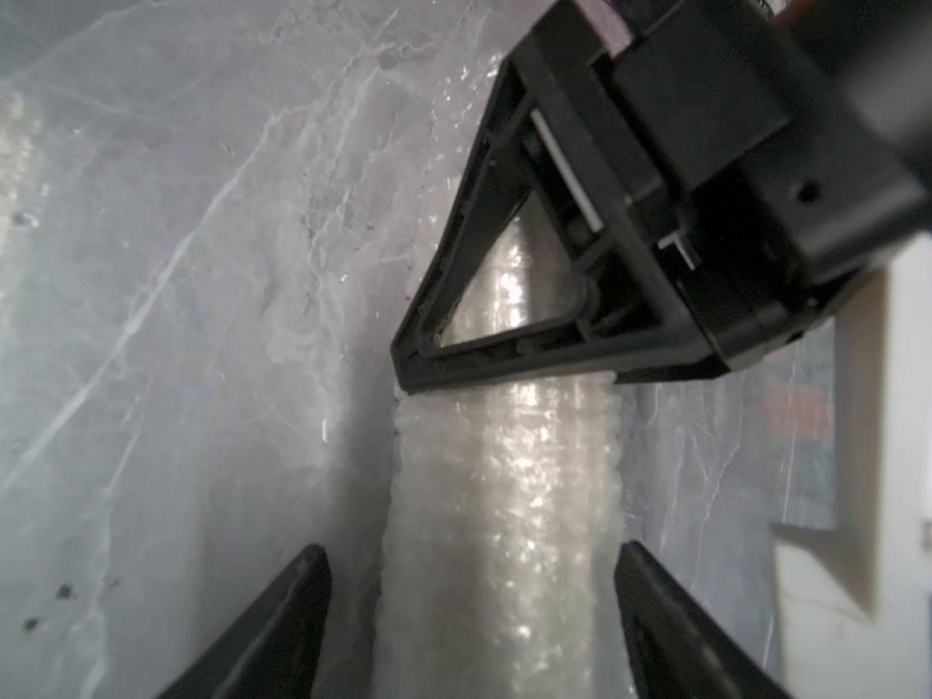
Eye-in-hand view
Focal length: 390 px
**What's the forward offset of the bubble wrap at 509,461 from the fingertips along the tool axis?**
1.4 centimeters

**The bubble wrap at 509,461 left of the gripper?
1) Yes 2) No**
2) No

